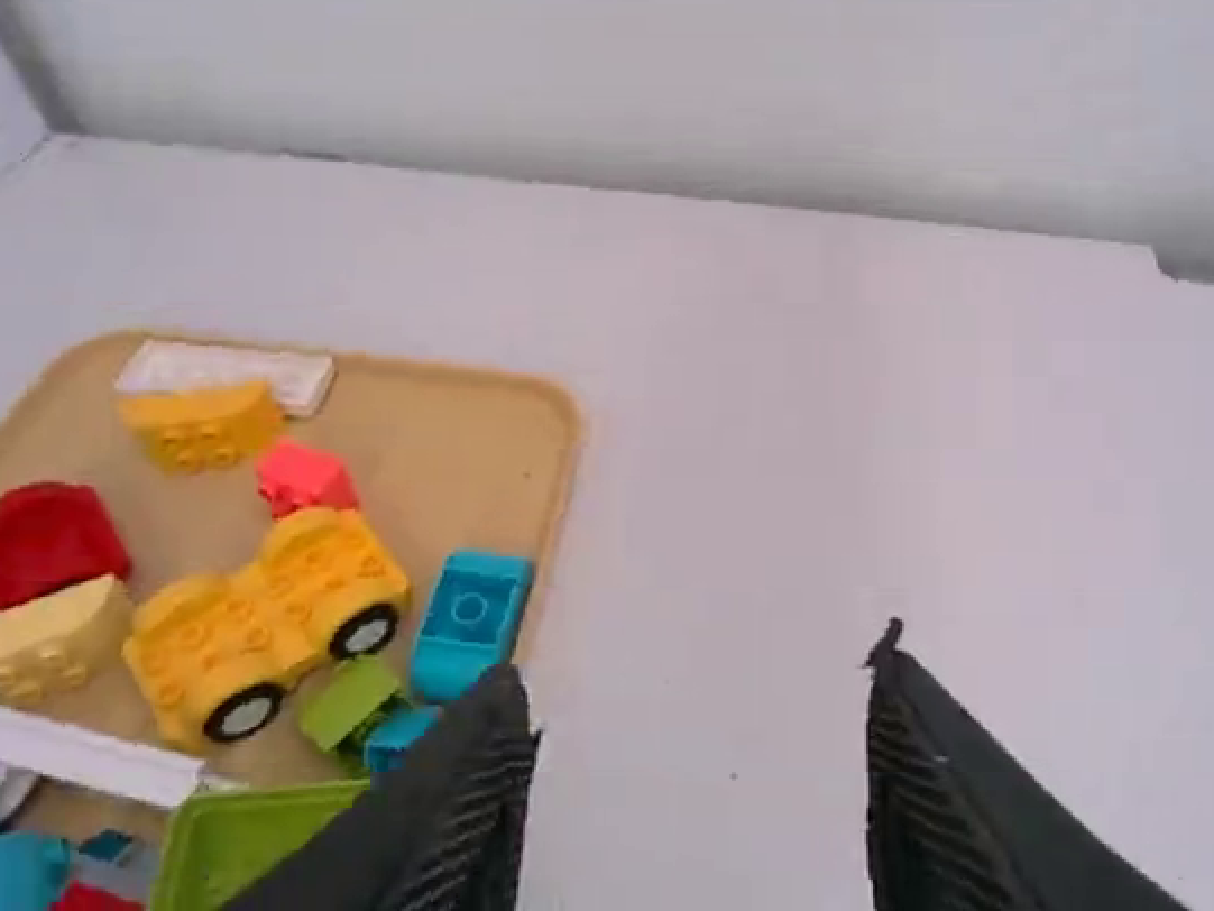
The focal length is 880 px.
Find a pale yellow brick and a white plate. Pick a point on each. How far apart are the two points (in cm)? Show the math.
Pale yellow brick: pixel (46, 642), depth ≈ 31.7 cm
White plate: pixel (225, 371), depth ≈ 42.9 cm
Difference in the image plane ≈ 10.1 cm
Depth difference = 42.9 − 31.7 = 11.2 cm
Distance = √(difference in the image plane² + depth difference²) = √(10.1² + 11.2²) = 15.1 cm
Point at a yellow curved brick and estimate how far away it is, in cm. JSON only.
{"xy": [203, 427], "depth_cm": 38.7}
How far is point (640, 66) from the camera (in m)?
0.53
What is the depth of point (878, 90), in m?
0.52
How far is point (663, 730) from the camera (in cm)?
33.6
